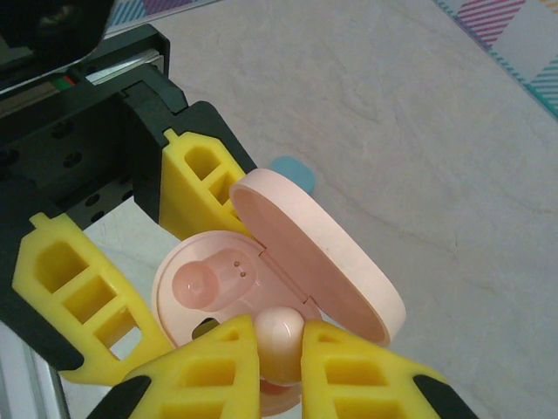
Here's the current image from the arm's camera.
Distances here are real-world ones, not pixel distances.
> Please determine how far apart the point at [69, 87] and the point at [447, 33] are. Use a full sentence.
The point at [447, 33] lies at a distance from the point at [69, 87] of about 63.0 cm.
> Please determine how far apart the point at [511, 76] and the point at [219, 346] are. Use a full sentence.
The point at [219, 346] lies at a distance from the point at [511, 76] of about 64.7 cm.
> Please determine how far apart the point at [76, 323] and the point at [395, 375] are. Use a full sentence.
The point at [395, 375] lies at a distance from the point at [76, 323] of about 7.5 cm.
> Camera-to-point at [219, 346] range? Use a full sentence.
The range from the camera to the point at [219, 346] is 7.5 cm.
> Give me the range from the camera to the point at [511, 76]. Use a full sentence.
The point at [511, 76] is at a depth of 53.5 cm.
